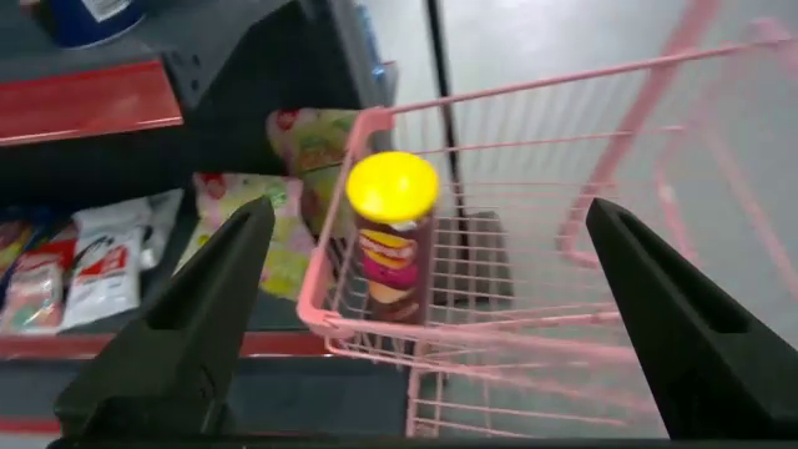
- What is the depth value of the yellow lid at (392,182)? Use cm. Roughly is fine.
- approx. 29 cm
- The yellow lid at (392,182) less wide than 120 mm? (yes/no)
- yes
